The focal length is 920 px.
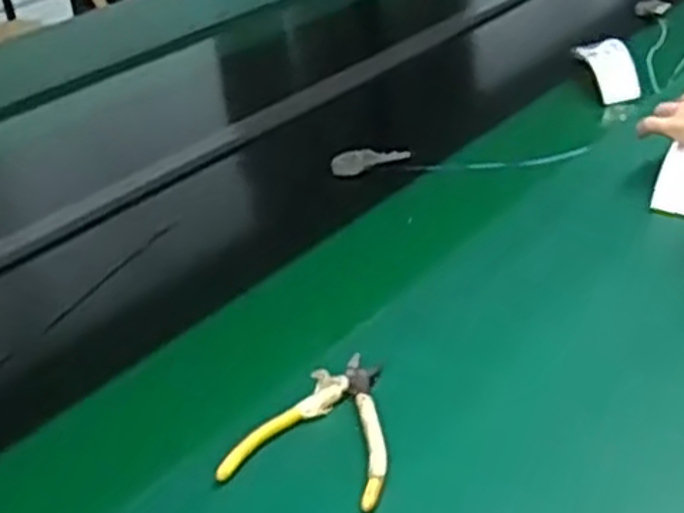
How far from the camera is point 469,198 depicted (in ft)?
3.04

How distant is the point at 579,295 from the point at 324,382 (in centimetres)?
24.2

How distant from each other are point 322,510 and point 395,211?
395 millimetres

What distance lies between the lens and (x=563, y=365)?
2.279ft

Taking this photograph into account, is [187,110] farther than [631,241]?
Yes

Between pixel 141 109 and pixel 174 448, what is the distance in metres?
1.19

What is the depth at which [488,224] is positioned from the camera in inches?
34.53

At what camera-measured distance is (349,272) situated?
802 millimetres

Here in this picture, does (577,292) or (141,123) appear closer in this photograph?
(577,292)

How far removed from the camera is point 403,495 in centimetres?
57.5

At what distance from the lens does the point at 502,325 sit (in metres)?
0.74

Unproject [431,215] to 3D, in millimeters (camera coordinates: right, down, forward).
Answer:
(87, -40, 895)

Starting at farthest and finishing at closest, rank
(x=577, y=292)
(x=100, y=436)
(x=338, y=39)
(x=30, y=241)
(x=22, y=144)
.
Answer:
(x=338, y=39) > (x=22, y=144) > (x=30, y=241) > (x=577, y=292) > (x=100, y=436)

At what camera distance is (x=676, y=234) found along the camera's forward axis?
82.7cm

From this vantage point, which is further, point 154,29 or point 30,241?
point 154,29

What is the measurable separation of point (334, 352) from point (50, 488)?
224 mm

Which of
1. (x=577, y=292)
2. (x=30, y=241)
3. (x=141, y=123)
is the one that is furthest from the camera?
(x=141, y=123)

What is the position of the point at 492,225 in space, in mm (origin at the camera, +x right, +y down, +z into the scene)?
(144, -29, 876)

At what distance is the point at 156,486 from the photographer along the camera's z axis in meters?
0.60

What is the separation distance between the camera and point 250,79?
1838 mm

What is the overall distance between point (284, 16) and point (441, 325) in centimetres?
121.1

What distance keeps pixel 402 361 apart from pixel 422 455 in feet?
0.36

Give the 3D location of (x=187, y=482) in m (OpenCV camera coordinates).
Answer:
(-0.102, 0.148, 0.606)
